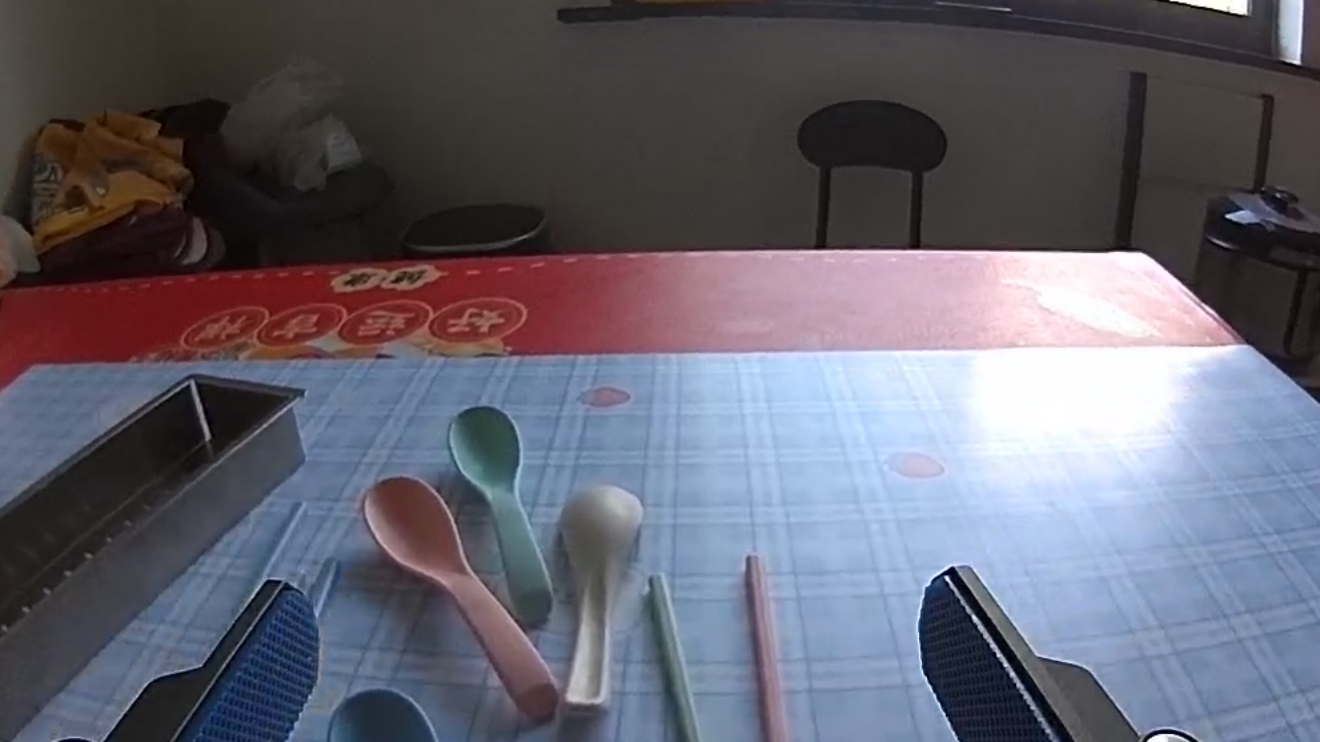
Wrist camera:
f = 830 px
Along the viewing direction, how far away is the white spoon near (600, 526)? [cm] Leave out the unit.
34.3

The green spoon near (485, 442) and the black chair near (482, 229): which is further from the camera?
black chair

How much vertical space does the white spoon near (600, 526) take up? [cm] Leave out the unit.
1.7

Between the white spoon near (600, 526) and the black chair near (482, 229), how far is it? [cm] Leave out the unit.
101.5

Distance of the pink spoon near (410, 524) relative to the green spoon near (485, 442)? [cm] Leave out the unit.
7.1

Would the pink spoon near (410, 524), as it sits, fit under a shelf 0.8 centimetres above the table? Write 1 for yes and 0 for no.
0

